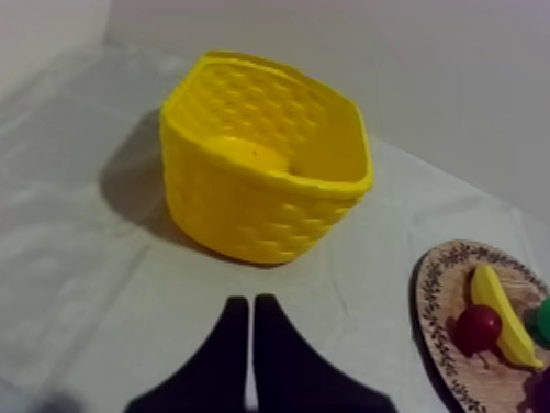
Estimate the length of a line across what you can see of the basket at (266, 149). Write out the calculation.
True size ≈ 17.0 cm
Edge pixels: (162, 110), (347, 209)
Size in pixels = √((347 - 162)² + (209 - 110)²) = 210 px
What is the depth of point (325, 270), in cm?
41.9
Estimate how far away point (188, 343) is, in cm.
31.5
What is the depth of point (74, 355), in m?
0.279
